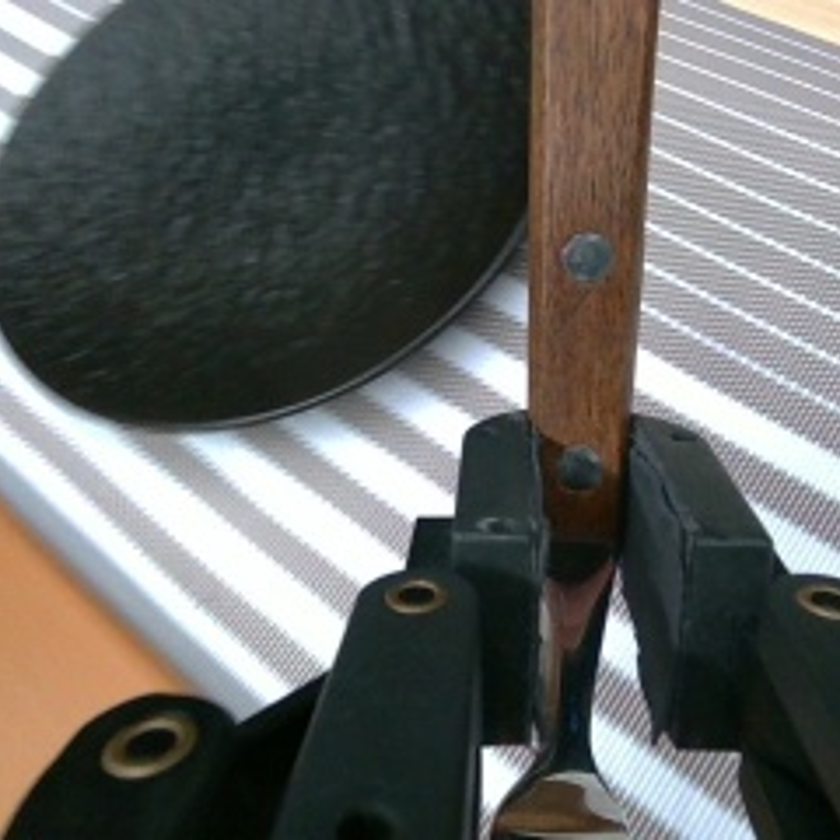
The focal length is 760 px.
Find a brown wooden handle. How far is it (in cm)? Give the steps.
Position in the image: (568, 110)
Endpoints: (528, 269), (637, 271)
Size in the image = √((637 - 528)² + (271 - 269)²) = 109 px
True size ≈ 1.2 cm
Distance = focal length × true size / size in the image = 760 × 1.2 / 109 = 8.4 cm
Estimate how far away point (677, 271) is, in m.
0.235
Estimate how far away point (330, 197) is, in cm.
26.0
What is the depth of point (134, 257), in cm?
26.6
